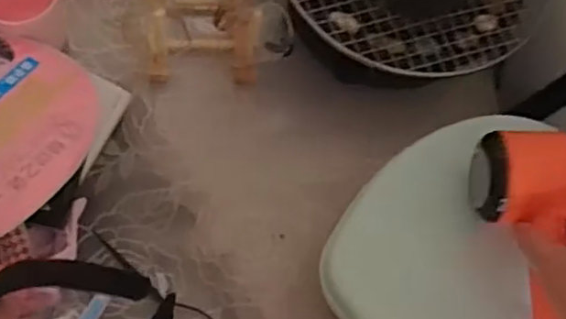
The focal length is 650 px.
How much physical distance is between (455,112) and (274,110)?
0.630 ft

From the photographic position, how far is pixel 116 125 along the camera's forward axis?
64.7 centimetres

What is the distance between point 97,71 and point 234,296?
11.15 inches

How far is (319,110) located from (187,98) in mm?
143

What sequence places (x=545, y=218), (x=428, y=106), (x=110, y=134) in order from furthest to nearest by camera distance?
(x=428, y=106) → (x=110, y=134) → (x=545, y=218)

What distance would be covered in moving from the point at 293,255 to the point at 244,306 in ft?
0.227

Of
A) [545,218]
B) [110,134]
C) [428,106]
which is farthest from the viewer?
[428,106]

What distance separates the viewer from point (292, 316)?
2.012ft

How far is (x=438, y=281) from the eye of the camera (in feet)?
1.885

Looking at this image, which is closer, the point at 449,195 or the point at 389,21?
the point at 449,195

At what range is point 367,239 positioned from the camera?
1.883 ft

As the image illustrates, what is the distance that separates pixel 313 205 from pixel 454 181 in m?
0.143

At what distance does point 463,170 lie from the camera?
1.922ft

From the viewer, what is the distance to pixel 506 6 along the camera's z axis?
2.274 feet

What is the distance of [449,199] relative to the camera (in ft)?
1.916

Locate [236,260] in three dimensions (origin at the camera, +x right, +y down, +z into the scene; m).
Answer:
(-0.045, 0.098, 0.619)

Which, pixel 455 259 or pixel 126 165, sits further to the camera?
pixel 126 165

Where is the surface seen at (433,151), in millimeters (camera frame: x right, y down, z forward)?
(127, -6, 592)

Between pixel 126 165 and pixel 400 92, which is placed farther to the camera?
pixel 400 92

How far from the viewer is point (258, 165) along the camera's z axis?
2.230ft

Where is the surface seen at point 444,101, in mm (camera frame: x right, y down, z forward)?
(165, -60, 723)

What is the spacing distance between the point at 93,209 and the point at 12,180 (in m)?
0.114

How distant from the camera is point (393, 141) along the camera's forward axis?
0.705 m
